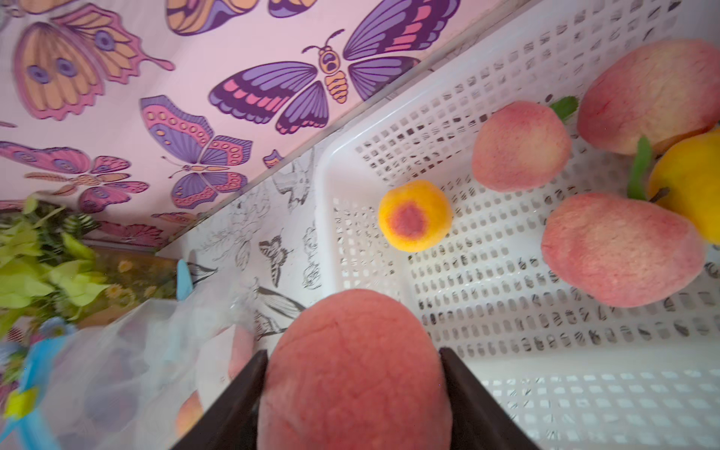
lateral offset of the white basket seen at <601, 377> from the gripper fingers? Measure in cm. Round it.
Right by 18cm
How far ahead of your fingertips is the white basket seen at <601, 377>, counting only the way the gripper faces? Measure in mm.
59mm
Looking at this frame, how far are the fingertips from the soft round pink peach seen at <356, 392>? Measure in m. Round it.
0.03m
